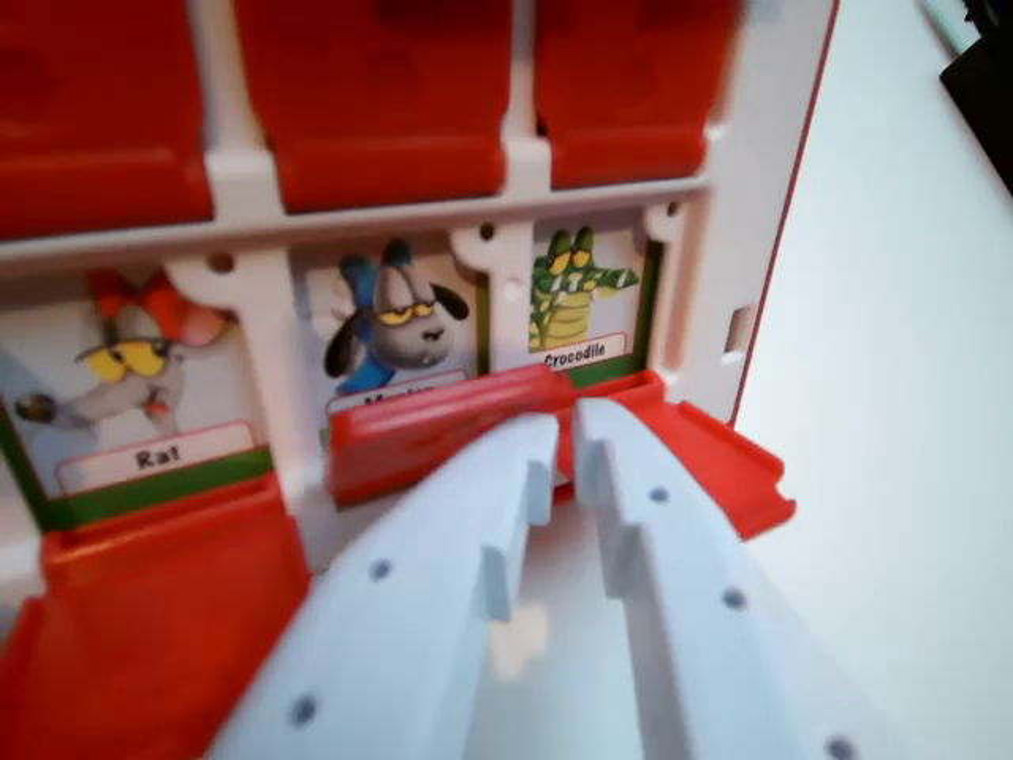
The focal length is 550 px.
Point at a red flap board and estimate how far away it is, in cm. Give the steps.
Location: (382, 95)
Edges: (255, 106), (505, 106)
Size in pixels = 505 - 255 = 250 px
True size: about 2.6 cm
Depth = focal length * true size / size in pixels = 550 * 2.6 / 250 = 5.7 cm
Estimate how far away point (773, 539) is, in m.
0.118
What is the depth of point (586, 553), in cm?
10.4
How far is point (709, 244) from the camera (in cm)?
8.6
